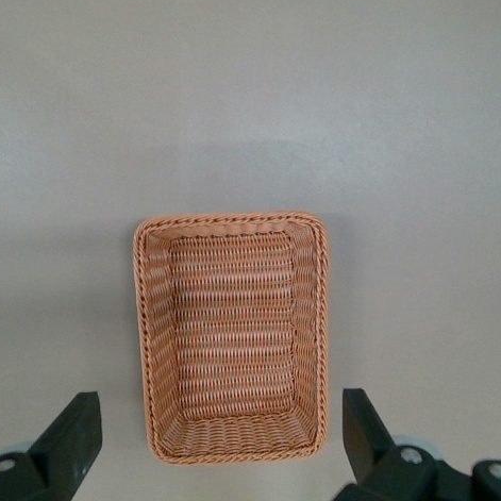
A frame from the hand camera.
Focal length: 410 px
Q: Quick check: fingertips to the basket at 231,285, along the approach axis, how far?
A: Around 41 centimeters to go.
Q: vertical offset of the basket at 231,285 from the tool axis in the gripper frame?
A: Go 4 centimeters down.
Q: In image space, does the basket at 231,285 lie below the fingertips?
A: No.
